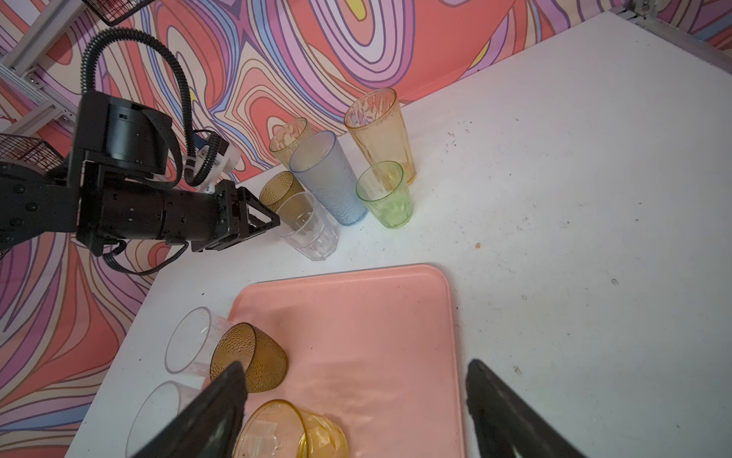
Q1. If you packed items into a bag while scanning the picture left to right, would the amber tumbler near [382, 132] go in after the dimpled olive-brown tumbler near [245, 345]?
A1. Yes.

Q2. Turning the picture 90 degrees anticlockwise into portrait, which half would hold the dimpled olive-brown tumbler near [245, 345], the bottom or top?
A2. Bottom.

